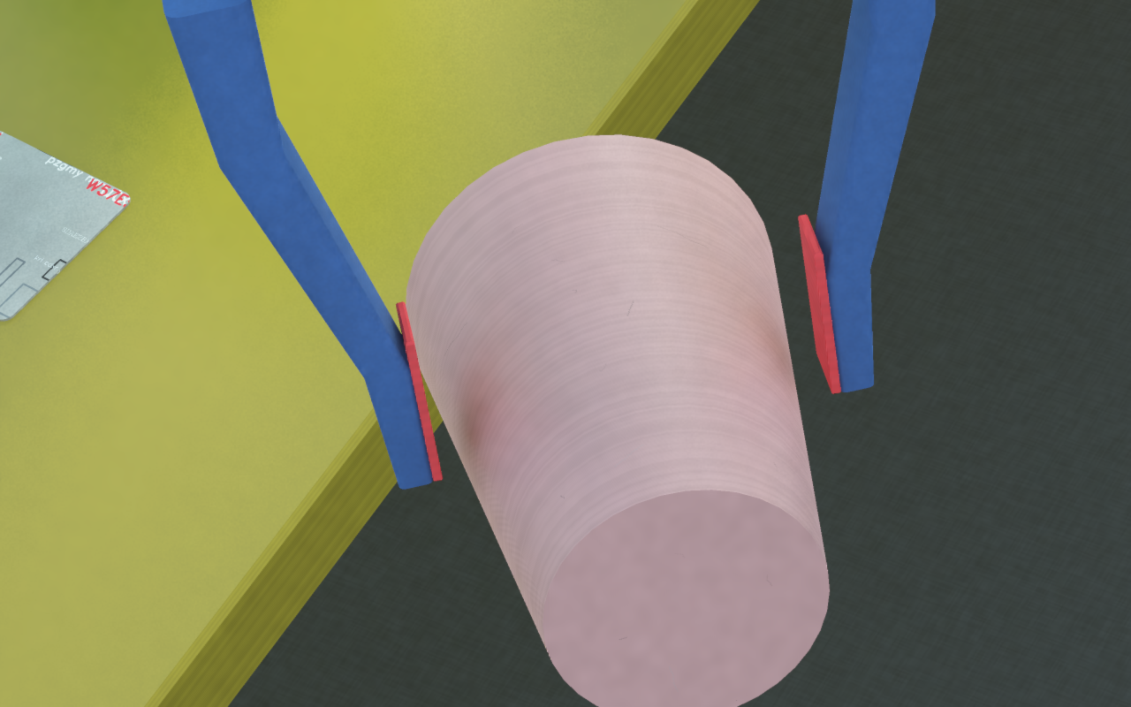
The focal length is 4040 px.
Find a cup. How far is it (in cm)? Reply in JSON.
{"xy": [628, 416], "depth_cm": 70.1}
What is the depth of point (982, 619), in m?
1.825
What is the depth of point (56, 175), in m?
1.142
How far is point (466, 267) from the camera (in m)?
0.750
